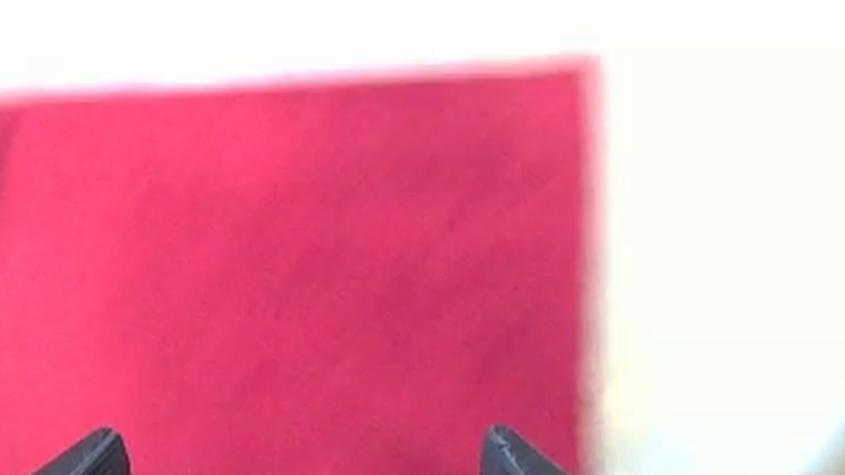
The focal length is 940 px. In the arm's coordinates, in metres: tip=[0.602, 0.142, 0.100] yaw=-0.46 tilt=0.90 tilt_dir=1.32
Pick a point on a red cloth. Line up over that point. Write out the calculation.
Red cloth: pixel (300, 286)
Where the gripper would land: (392, 407)
Error right in the image ≈ -0.022 m
Error up in the image ≈ 0.029 m
Image right, in the arm's axes = (cos(yaw), sin(yaw)) = (cos(-0.46), sin(-0.46)) = (0.896, -0.444)
Image up, in the arm's axes = (-sin(yaw), cos(yaw)) = (0.444, 0.896)
Move = error right × image right + error up × image up = -0.022 × (0.896, -0.444) + 0.029 × (0.444, 0.896) = (-0.007, 0.036) m
New position = tip + move = (0.602, 0.142) + (-0.007, 0.036) = (0.595, 0.178) m
Distance to move = √((-0.007)² + 0.036²) = 0.037 m
Lined up before moving (within 0.02 m)? 0.037 ≥ 0.02, so no
